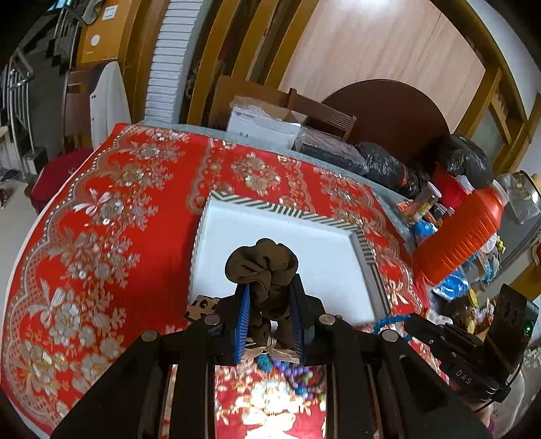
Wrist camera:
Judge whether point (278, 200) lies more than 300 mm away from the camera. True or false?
True
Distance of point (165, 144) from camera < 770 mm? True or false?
True
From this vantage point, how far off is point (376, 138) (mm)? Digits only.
1115
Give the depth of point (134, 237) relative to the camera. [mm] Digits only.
275
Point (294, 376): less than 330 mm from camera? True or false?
True
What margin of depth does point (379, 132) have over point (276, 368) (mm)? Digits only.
868
